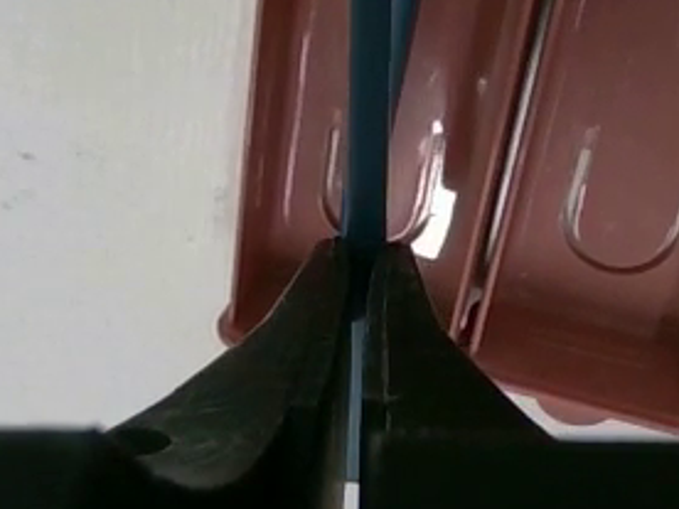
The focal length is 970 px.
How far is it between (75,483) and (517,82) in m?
0.15

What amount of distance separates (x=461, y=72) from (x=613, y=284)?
55 mm

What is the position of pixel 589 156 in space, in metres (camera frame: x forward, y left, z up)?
(0.182, -0.048, 0.019)

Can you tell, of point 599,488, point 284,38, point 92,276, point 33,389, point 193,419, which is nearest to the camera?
point 599,488

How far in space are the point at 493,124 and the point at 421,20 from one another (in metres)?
0.02

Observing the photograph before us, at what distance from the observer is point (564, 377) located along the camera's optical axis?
18.7cm

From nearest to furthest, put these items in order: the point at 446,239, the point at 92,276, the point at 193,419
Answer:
the point at 193,419 → the point at 446,239 → the point at 92,276

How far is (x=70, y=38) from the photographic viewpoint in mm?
203

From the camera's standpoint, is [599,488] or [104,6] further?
[104,6]

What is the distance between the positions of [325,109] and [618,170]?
5.8 centimetres

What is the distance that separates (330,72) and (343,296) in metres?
0.07

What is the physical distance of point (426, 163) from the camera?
19.0 cm

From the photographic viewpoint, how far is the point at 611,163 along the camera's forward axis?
18.2 centimetres

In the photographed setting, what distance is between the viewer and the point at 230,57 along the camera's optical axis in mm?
194

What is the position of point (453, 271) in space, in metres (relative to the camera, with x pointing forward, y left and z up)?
(0.201, -0.024, -0.003)

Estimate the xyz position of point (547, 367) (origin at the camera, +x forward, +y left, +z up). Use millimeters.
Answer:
(189, -41, -22)

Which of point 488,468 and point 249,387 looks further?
point 249,387

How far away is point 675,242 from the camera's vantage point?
187 mm

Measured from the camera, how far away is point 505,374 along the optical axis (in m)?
0.19

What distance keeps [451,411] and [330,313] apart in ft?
0.10

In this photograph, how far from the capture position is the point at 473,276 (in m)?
0.20

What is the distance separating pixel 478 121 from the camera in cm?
18.2
